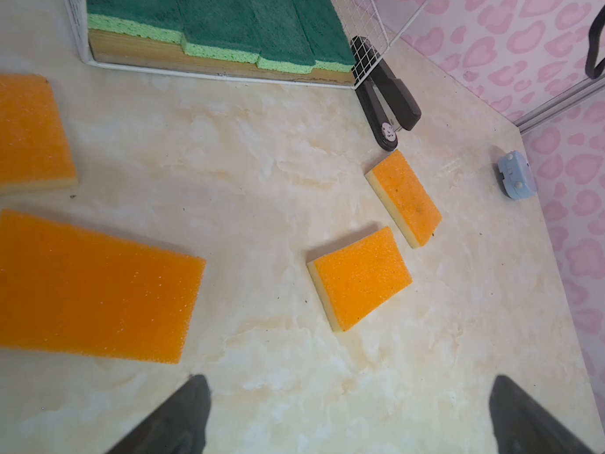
**Question:** Getting the black stapler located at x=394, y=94 to the green sponge located at x=131, y=5 means moving it which way on screen, right or left?
A) right B) left
**Answer:** B

**Question:** which way does the orange sponge located at x=58, y=286 move in the image to get to the green sponge located at x=131, y=5, up or down?
A) down B) up
**Answer:** B

**Question:** Which 3D move takes the orange sponge located at x=58, y=286 to the black stapler located at x=394, y=94, stated as camera left/right, up/down and forward/back distances?
A) 23 cm to the right / 20 cm up / 22 cm forward B) 23 cm to the right / 20 cm down / 22 cm forward C) 23 cm to the left / 20 cm down / 22 cm forward D) 23 cm to the left / 20 cm up / 22 cm forward
**Answer:** A

**Question:** The black stapler is the target. Does the green sponge located at x=131, y=5 need to go farther from the camera or closer to it to reach it? Choose one.
A) closer B) farther
**Answer:** B

